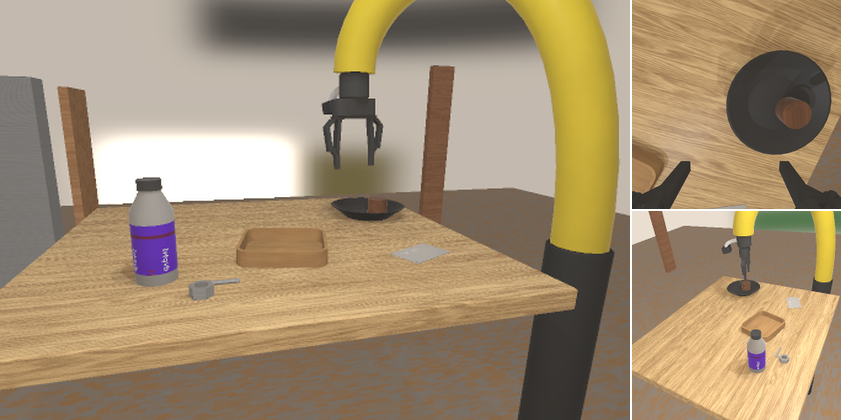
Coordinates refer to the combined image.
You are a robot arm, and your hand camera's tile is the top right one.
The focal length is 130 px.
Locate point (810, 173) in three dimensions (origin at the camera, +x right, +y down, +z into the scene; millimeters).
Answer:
(140, 131, 247)

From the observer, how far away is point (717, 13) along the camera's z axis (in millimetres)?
192

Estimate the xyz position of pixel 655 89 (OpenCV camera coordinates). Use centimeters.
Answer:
(-12.7, -2.3, 21.3)

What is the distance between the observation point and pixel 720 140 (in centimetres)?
23.1

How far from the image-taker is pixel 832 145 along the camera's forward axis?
1.169 meters

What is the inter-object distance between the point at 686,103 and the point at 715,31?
0.391ft

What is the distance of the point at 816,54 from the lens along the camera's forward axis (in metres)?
0.204

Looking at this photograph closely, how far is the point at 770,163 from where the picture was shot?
241 millimetres

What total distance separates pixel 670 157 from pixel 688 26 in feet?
0.708

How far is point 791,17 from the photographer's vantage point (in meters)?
0.193

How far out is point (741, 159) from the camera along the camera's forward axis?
239 mm

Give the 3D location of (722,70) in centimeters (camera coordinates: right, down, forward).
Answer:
(-2.2, -5.3, 20.8)

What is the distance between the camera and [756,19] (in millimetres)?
194

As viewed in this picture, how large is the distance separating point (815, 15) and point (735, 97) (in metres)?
0.170

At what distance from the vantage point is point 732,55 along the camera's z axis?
203mm

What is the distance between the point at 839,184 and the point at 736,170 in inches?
61.65
